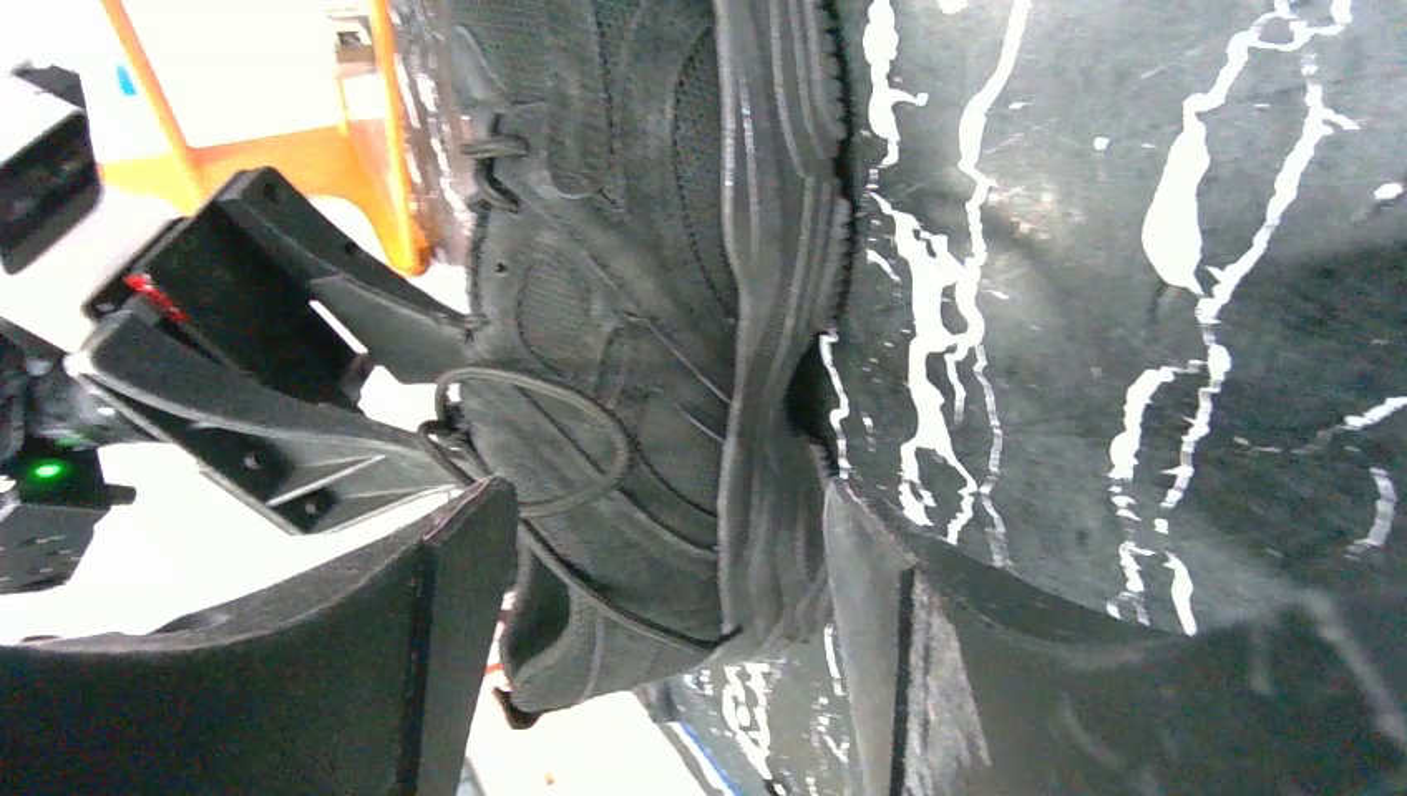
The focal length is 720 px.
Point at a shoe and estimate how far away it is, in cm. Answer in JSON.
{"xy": [661, 223], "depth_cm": 17.1}
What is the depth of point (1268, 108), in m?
0.105
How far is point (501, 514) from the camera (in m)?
0.129
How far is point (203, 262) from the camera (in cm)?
24.3
